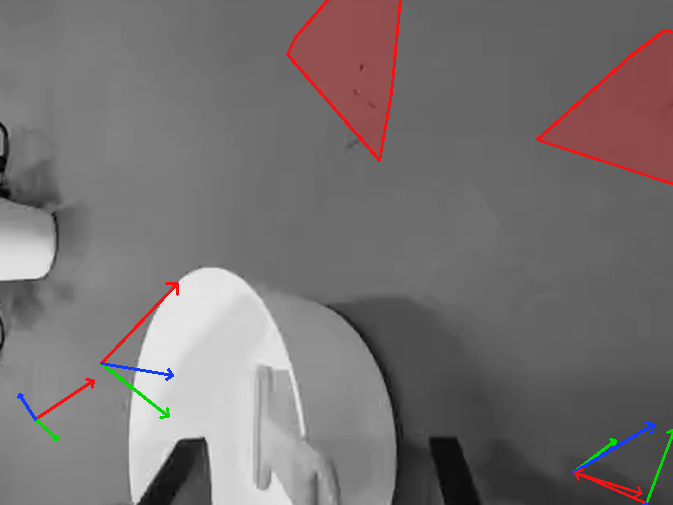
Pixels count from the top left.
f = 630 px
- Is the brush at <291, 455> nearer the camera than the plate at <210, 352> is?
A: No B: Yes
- B
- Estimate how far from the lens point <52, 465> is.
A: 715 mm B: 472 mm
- B
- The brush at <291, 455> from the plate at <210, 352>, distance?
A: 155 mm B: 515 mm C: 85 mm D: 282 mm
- C
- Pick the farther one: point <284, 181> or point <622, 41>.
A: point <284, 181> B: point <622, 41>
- A
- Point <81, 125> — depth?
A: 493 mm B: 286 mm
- A
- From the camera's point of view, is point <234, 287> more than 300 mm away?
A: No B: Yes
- A
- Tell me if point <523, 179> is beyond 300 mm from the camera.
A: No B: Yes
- A
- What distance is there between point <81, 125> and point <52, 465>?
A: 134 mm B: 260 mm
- B
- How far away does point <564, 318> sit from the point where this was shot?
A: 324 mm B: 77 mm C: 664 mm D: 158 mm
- D
